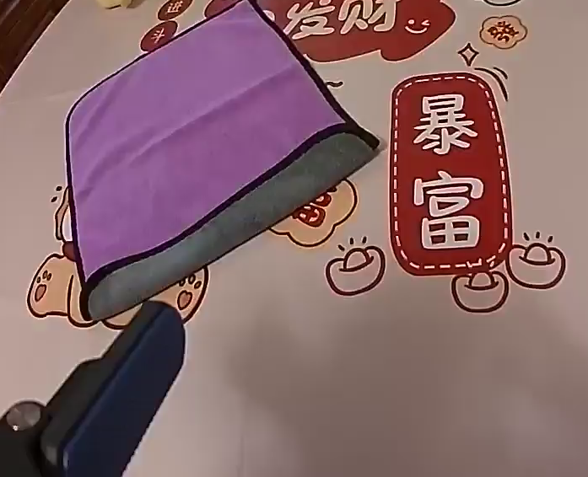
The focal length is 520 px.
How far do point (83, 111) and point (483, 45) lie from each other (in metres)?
0.49

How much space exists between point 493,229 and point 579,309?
0.299ft

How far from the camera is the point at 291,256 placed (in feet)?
1.35

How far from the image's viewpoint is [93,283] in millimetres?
434

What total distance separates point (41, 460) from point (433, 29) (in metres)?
0.54

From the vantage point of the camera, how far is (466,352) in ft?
1.08

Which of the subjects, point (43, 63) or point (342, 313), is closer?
point (342, 313)

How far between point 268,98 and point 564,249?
322mm

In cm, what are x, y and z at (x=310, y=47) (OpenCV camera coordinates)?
(1.4, -21.1, 54.6)

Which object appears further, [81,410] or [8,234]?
[8,234]

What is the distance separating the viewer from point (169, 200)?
1.573 ft

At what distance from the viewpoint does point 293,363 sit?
0.37 m

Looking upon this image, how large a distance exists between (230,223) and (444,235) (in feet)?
0.58

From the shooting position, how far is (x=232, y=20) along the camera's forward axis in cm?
61.5

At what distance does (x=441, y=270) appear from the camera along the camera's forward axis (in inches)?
14.41

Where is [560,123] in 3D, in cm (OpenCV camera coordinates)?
(22.9, -9.6, 39.4)

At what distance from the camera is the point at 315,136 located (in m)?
0.43

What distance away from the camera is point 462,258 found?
14.35 inches

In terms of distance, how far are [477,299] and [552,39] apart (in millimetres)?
297

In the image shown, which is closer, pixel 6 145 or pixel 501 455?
pixel 501 455

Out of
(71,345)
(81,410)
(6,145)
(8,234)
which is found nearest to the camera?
(81,410)

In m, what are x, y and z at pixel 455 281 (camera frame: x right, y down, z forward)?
(0.115, 0.032, 0.359)

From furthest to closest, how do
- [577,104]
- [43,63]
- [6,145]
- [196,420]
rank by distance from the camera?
[43,63] > [6,145] > [577,104] > [196,420]
